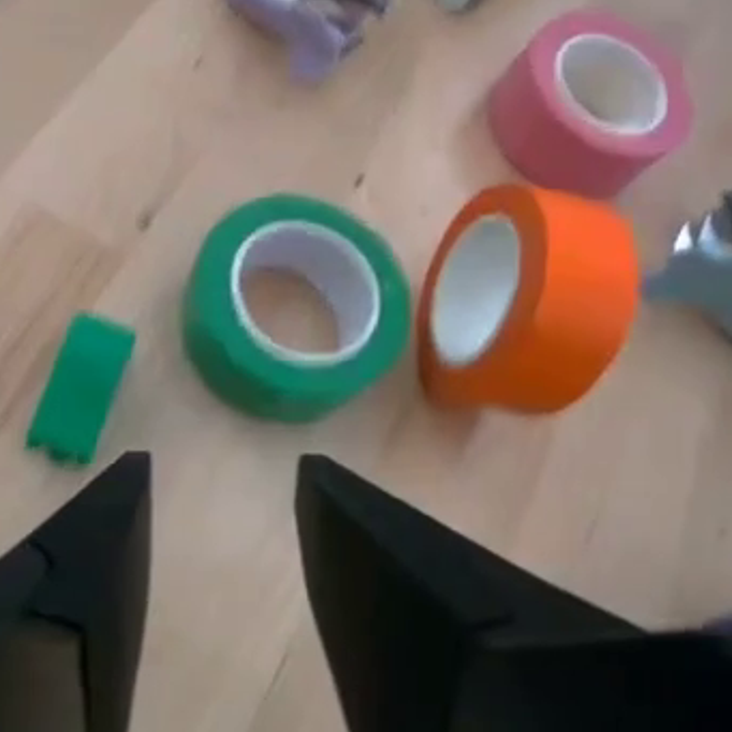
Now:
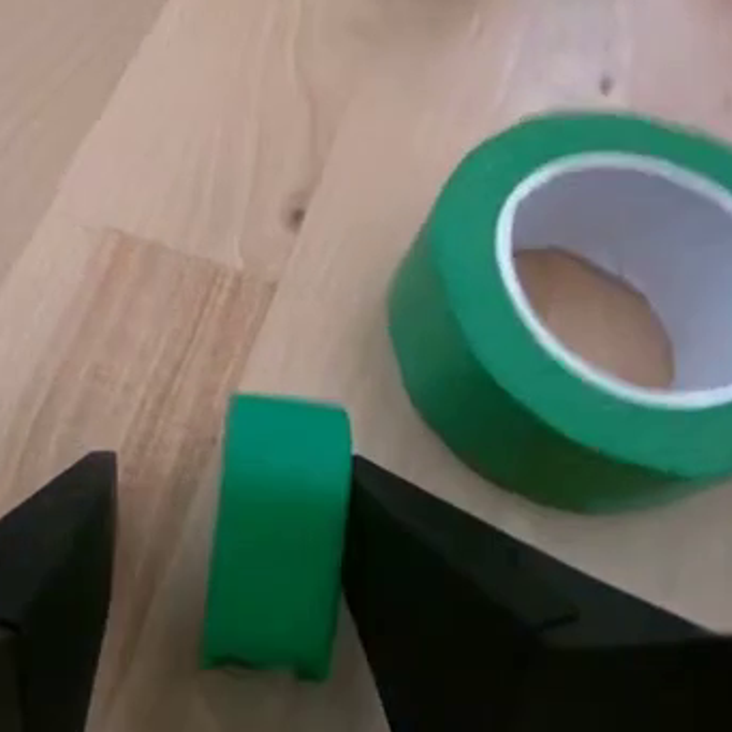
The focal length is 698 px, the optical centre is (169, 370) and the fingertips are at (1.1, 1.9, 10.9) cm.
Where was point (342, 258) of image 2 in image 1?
[166, 253]
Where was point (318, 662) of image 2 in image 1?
[87, 454]
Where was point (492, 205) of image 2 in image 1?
[237, 242]
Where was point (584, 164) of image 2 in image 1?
[294, 226]
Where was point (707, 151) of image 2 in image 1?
[359, 234]
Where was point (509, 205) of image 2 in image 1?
[246, 243]
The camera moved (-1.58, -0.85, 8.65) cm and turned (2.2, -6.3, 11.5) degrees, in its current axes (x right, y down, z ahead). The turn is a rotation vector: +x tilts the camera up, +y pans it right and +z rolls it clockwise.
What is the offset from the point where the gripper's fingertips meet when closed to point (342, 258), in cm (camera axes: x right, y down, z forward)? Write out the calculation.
In image 1: (166, 253)
Lens distortion: small
Corrected for the turn = (166, 253) rotated by (-2.2, 6.3, -11.5) degrees = (222, 275)
Disparity in x = 222 − 342 = -120 px
Pixels from centre = 222 − 169 = 53 px
Depth = (focal length × move right − pixels from centre × move ahead) ÷ disparity = (698 × (-1.58) − 53 × 8.65) ÷ (-120) = (-1102.84 − 458.45) ÷ (-120) = -1561.29 ÷ (-120) = 13.0 cm
Right of the camera = (x − centre x) × depth ÷ focal length = (342 − 169) × 13.0 ÷ 698 = 3.2 cm
Down from the camera = (y − centre y) × depth ÷ focal length = (258 − 370) × 13.0 ÷ 698 = -2.1 cm
Offset = (right, down, depth) − fingertips = (3.2, -2.1, 13.0) − (1.1, 1.9, 10.9) = (2.1, -4.0, 2.1) cm
If I closed now, would that point be between the fingertips? no
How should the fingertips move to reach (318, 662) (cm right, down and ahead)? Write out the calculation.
In image 1: (87, 454)
Lens distortion: small
Corrected for the turn = (87, 454) rotated by (-2.2, 6.3, -11.5) degrees = (184, 488)
Disparity in y = 488 − 662 = -174 px
Pixels from centre = 488 − 370 = 118 px
Depth = (focal length × move down − pixels from centre × move ahead) ÷ disparity = (698 × (-0.85) − 118 × 8.65) ÷ (-174) = (-593.3 − 1020.7) ÷ (-174) = -1614 ÷ (-174) = 9.3 cm
Right of the camera = (x − centre x) × depth ÷ focal length = (318 − 169) × 9.3 ÷ 698 = 2.0 cm
Down from the camera = (y − centre y) × depth ÷ focal length = (662 − 370) × 9.3 ÷ 698 = 3.9 cm
Offset = (right, down, depth) − fingertips = (2.0, 3.9, 9.3) − (1.1, 1.9, 10.9) = (0.9, 2.0, -1.6) cm
If I closed now, would that point be between the fingertips? maybe
